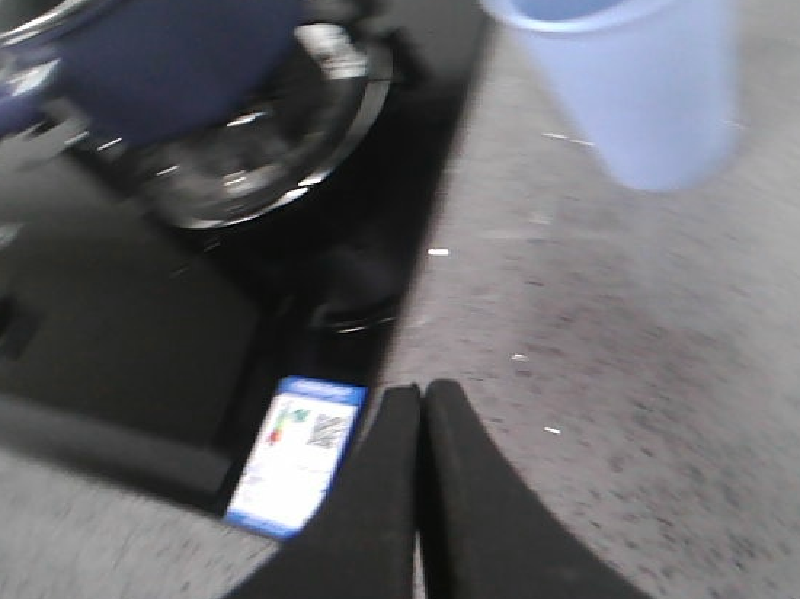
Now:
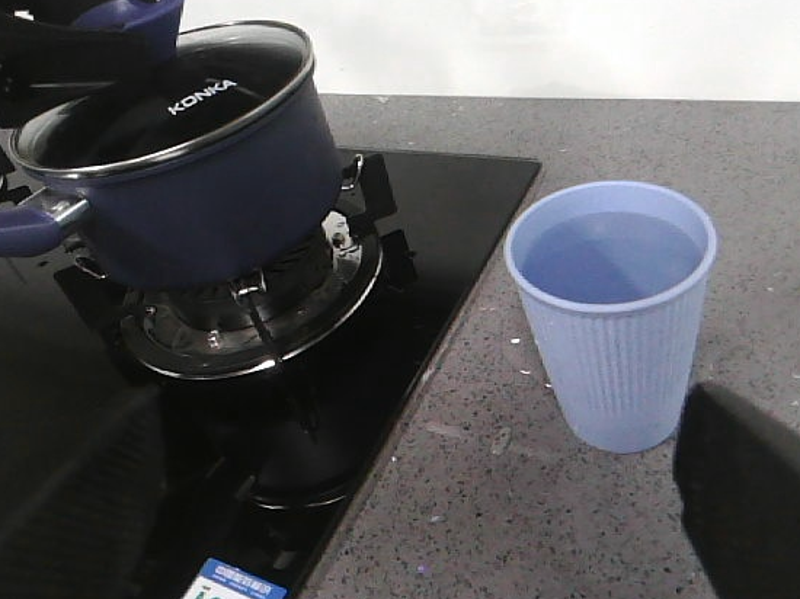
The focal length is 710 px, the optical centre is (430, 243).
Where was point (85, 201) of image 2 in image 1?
[56, 60]
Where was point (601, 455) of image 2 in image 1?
[653, 198]
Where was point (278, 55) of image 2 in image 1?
out of view
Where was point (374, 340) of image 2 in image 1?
[396, 145]
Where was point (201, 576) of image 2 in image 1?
[281, 393]
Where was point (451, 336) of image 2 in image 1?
[475, 121]
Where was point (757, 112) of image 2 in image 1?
out of view
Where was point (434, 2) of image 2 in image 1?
out of view
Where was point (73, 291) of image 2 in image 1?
[88, 168]
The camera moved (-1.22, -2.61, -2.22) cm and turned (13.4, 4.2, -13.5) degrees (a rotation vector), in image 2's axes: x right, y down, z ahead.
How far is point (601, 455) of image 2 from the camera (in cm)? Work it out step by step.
Match in image 1: (653, 198)
Lens distortion: small
Without the rotation = (653, 198) rotated by (-13.4, -4.2, 13.5) degrees = (586, 411)
Parallax in y = 411 - 455 = -44 px
Pixels from centre = 411 - 243 = 168 px
Depth = (focal length × move down - pixels from centre × move ahead) / parallax = (710 × (-2.61) - 168 × (-2.22)) / (-44) = (-1853.1 - (-372.96)) / (-44) = -1480.14 / (-44) = 33.6 cm
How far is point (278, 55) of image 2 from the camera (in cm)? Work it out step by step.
Match in image 1: out of view, so can't triangulate
Depth by eye ≈ 40.4 cm
